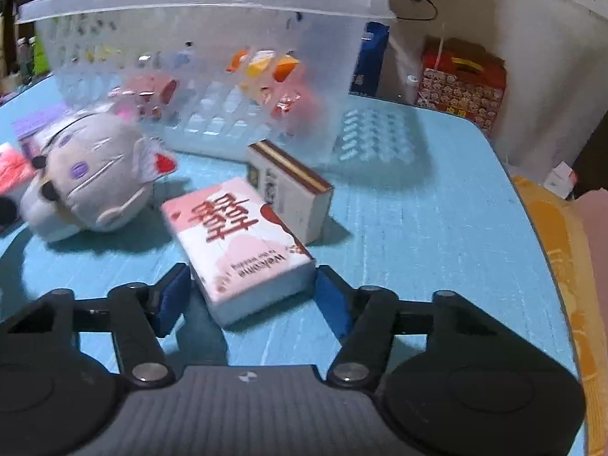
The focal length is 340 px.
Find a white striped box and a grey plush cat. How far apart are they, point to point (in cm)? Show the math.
White striped box: pixel (294, 190), depth: about 17.7 cm
Grey plush cat: pixel (92, 176), depth: about 16.0 cm
Gap across the image: about 10.3 cm
Depth gap = 17.7 - 16.0 = 1.7 cm
Straight-line distance = sqrt(gap across the image^2 + depth gap^2) = sqrt(10.3^2 + 1.7^2) = 10.4 cm
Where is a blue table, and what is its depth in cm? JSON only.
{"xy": [440, 214], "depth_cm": 21.1}
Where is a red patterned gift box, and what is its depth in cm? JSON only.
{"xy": [460, 85], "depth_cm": 81.0}
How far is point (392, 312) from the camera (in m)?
0.08
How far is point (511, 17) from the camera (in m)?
0.67
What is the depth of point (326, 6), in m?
0.15
